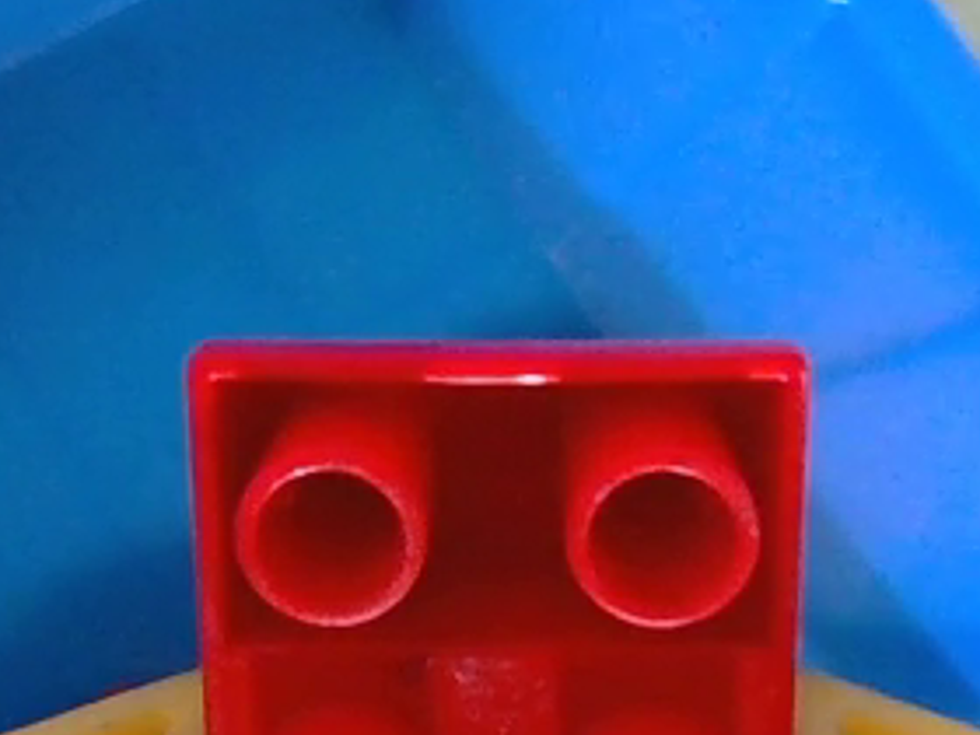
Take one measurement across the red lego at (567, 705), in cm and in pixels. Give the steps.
Real size ~ 3.2 cm
Edge pixels: (204, 705), (796, 705)
Size in the image = 796 - 204 = 592 px
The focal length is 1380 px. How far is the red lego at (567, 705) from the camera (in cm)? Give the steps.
Distance = focal length * real size / size in the image = 1380 * 3.2 / 592 = 7.5 cm
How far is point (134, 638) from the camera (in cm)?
21.1
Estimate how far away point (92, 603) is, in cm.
21.1
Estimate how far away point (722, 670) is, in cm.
7.4
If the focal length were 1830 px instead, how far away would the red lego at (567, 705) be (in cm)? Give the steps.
Distance = focal length * real size / size in the image = 1830 * 3.2 / 592 = 9.9 cm
